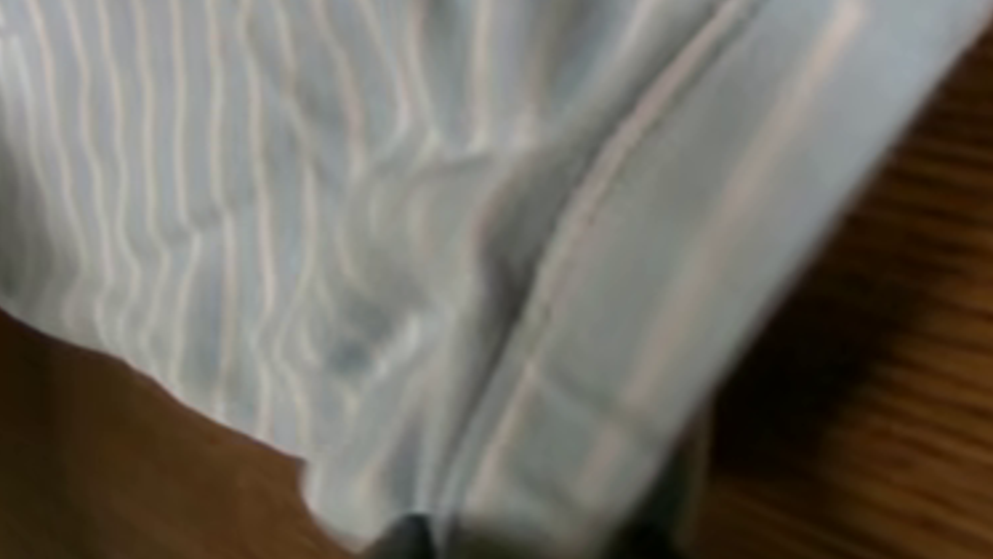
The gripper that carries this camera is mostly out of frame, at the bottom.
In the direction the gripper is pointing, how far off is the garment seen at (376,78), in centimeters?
3.9 cm
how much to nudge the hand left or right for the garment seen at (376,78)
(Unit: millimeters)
left by 22 mm
